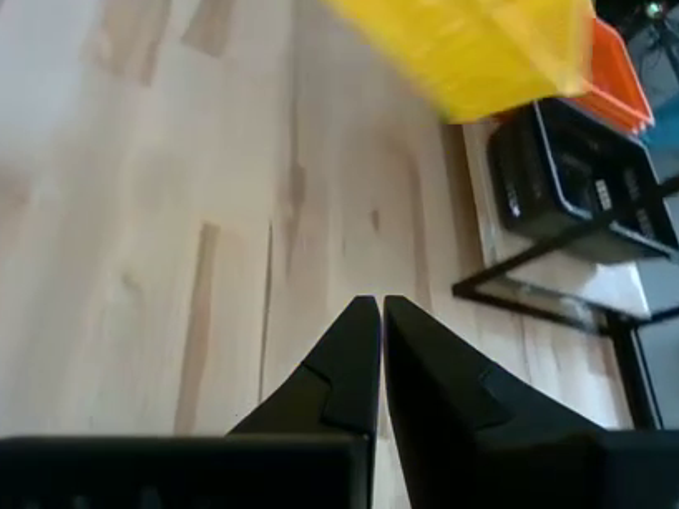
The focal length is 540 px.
Given the spot at [621, 370] and the spot at [200, 115], the farther one from the lens is the spot at [621, 370].
The spot at [580, 344] is at a depth of 48.2 cm.
The estimated depth of the spot at [296, 50] from the camera is 42.1 cm.
Seen from the camera, of the spot at [108, 352] and the spot at [233, 73] the further one is the spot at [233, 73].
From where the picture was taken, the spot at [678, 309] is about 46.3 cm away.
A string stretched from the spot at [200, 115] to the spot at [678, 309] would measure 41.9 cm.
Measured point to point, the spot at [580, 344] and the spot at [621, 370] are 5.8 cm apart.
